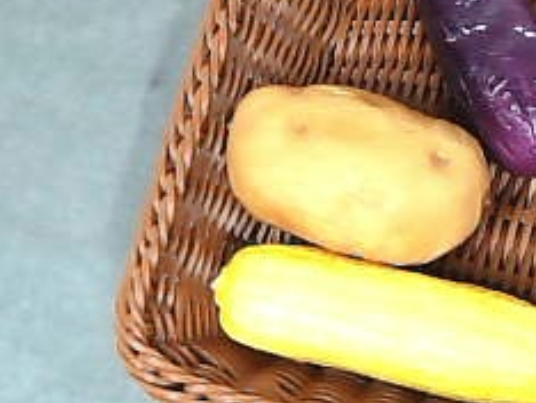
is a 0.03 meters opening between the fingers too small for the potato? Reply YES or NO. YES
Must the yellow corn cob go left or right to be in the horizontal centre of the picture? left
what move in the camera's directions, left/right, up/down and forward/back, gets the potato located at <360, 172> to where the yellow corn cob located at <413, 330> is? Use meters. 0.017 right, then 0.052 down, then 0.000 forward
